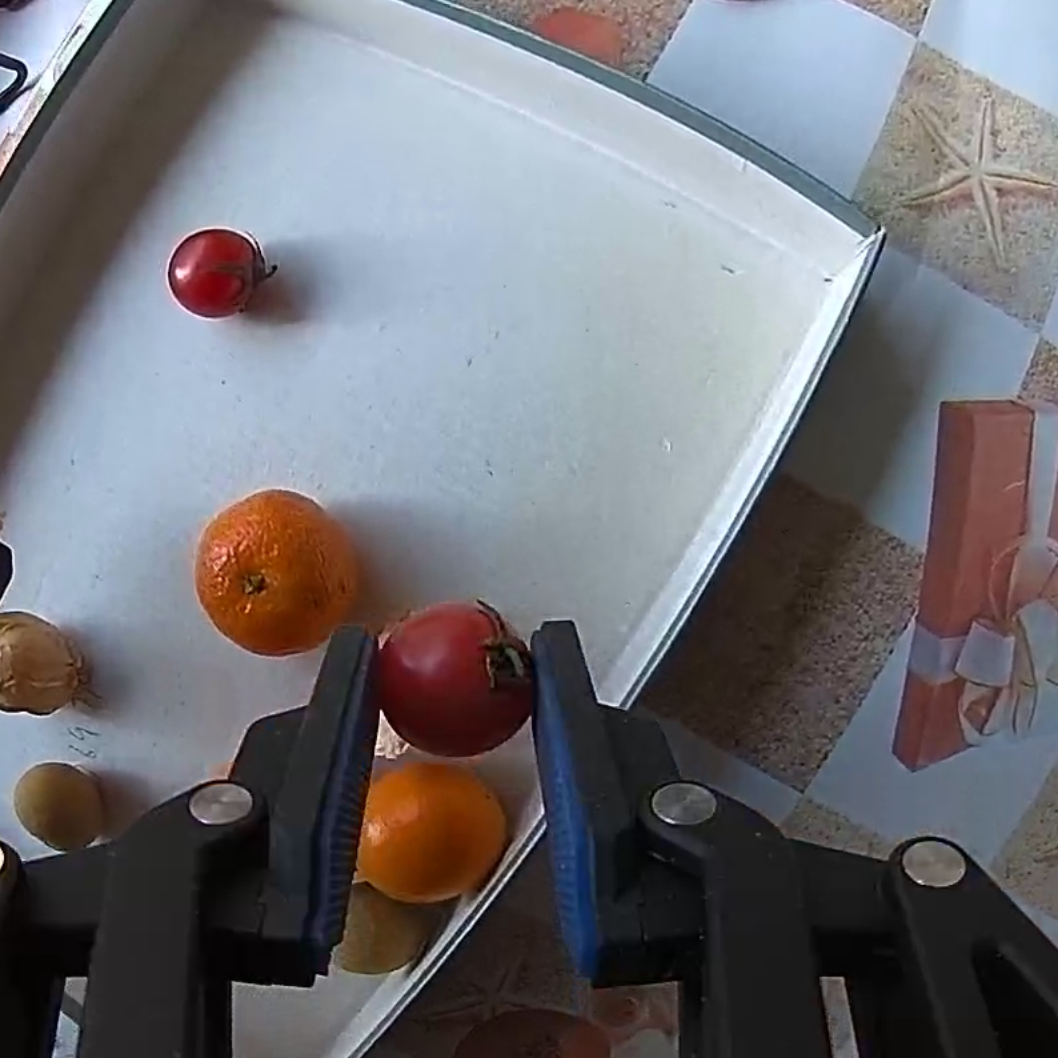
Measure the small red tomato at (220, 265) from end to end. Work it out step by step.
True span: about 2.4 cm
Edges: (187, 310), (244, 234)
Span in the image = sqrt((244 - 187)^2 + (310 - 234)^2) = 95 px
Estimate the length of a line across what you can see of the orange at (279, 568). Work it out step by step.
True span: about 3.6 cm
Edges: (219, 629), (331, 517)
Span in the image = sqrt((331 - 219)^2 + (629 - 517)^2) = 158 px
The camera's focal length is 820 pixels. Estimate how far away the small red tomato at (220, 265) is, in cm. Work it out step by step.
Distance from the camera = focal length * true span / span in the image = 820 * 2.4 / 95 = 20.7 cm
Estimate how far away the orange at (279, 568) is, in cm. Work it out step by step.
Distance from the camera = focal length * true span / span in the image = 820 * 3.6 / 158 = 18.7 cm
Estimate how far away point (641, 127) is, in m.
0.178
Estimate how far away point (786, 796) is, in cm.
17.7
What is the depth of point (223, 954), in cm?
6.1
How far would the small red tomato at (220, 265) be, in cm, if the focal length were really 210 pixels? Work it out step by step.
Distance from the camera = focal length * true span / span in the image = 210 * 2.4 / 95 = 5.3 cm
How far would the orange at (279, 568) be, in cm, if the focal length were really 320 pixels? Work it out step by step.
Distance from the camera = focal length * true span / span in the image = 320 * 3.6 / 158 = 7.3 cm
